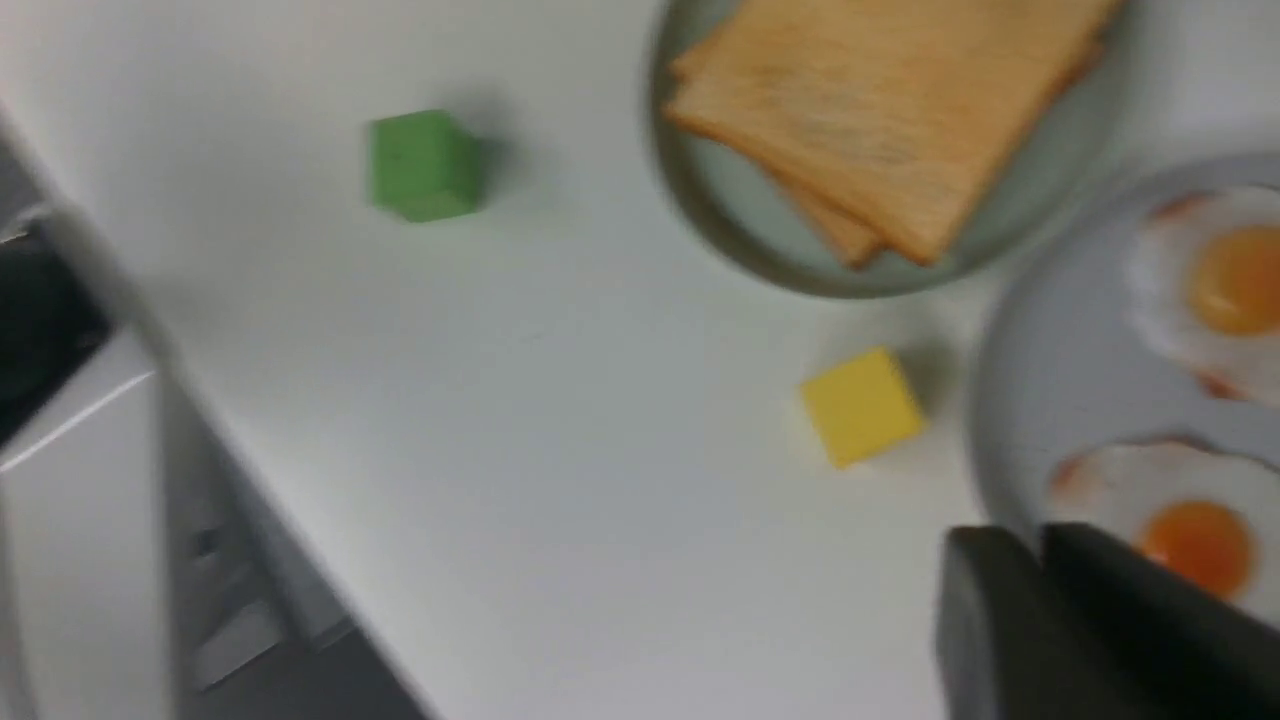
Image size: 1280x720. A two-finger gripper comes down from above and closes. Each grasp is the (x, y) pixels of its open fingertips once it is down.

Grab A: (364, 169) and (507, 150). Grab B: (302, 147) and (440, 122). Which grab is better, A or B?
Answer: A

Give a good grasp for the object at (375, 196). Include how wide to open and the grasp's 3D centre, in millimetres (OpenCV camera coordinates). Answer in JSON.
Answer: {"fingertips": [[417, 101], [463, 249]], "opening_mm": 74, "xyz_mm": [-97, -90, 403]}

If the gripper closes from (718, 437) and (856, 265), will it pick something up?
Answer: No

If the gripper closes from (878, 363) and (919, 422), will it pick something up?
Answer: No

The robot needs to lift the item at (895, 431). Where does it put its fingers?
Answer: [[793, 443], [930, 379]]

